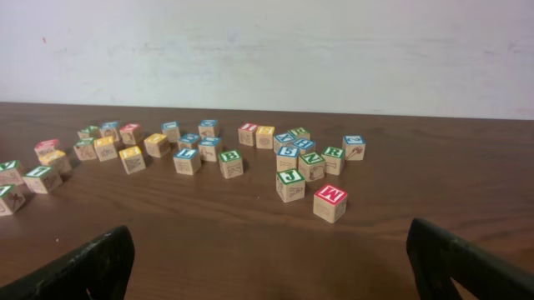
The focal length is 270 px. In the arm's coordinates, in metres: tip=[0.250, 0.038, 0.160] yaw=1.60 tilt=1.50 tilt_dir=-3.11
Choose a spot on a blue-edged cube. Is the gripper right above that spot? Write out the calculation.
Blue-edged cube: pixel (188, 163)
Going straight down, the gripper lands: below the picture
Error right in the picture ~ -0.126 m
Error up in the picture ~ 0.284 m
Picture right, in the arm's axes = (cos(yaw), sin(yaw)) = (cos(1.60), sin(1.60)) = (-0.029, 1.000)
Picture up, in the arm's axes = (-sin(yaw), cos(yaw)) = (-1.000, -0.029)
Move = error right * picture right + error up * picture up = -0.126 * (-0.029, 1.000) + 0.284 * (-1.000, -0.029) = (-0.280, -0.134) m
Goal = tip + move = (0.250, 0.038) + (-0.280, -0.134) = (-0.030, -0.096) m
Distance to move = sqrt((-0.280)**2 + (-0.134)**2) = 0.310 m
Lined up (within 0.02 m)? 0.310 >= 0.02, so no
